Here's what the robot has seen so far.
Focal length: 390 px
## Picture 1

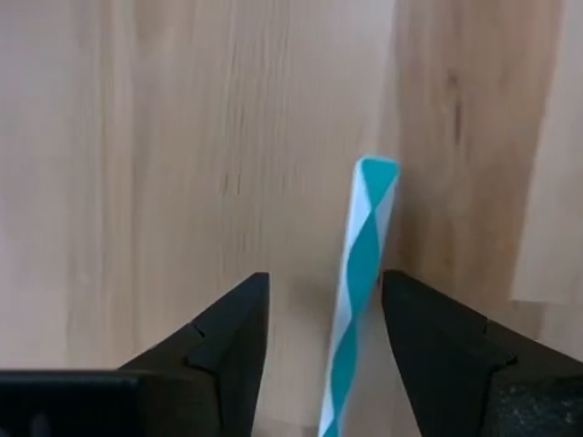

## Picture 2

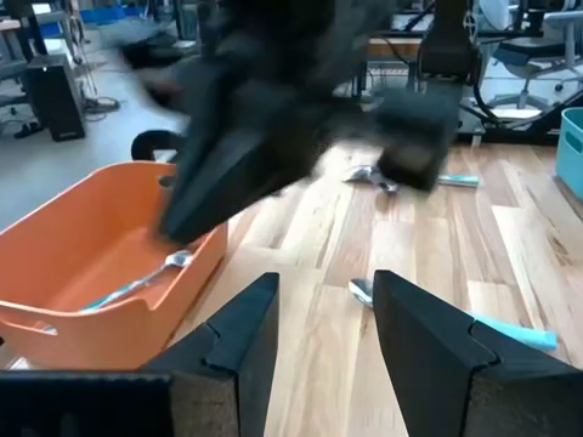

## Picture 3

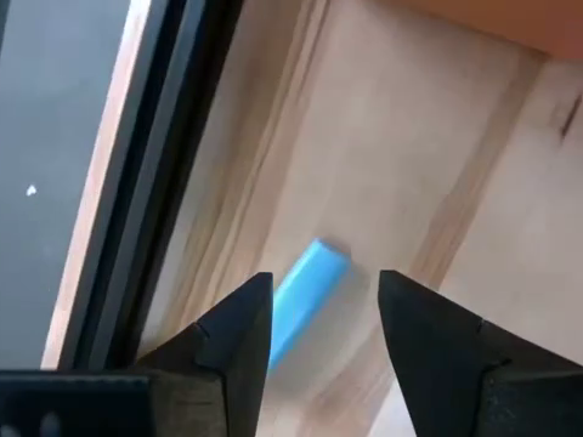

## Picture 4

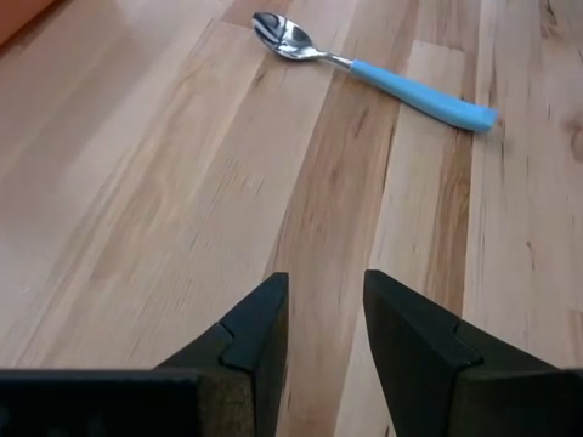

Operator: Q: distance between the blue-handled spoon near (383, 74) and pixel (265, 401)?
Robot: Around 8.2 inches.
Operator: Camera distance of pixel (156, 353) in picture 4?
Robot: Around 6.0 inches.
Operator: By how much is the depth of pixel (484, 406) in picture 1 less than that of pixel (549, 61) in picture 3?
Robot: 1.6 inches.
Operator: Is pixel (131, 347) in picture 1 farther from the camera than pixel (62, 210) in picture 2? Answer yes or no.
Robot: No.
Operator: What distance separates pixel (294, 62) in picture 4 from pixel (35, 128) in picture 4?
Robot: Around 5.8 inches.
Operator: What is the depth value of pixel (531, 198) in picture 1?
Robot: Around 4.2 inches.
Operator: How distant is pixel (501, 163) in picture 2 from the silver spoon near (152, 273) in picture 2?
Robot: Around 19.0 inches.
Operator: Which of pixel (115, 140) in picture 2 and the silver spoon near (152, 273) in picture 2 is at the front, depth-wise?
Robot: The silver spoon near (152, 273) in picture 2.
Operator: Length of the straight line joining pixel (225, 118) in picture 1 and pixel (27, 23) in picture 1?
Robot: Around 2.4 inches.
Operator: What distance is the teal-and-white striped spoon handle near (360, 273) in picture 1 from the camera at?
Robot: Around 4.0 inches.
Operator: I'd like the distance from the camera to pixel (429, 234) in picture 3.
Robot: Around 4.5 inches.
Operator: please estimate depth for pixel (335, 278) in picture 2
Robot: Around 14.3 inches.
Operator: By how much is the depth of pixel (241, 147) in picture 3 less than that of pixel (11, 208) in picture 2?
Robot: 85.3 inches.
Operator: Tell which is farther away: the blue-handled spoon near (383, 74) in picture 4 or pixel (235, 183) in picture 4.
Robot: The blue-handled spoon near (383, 74) in picture 4.
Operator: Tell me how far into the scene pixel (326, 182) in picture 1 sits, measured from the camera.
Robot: Around 4.3 inches.
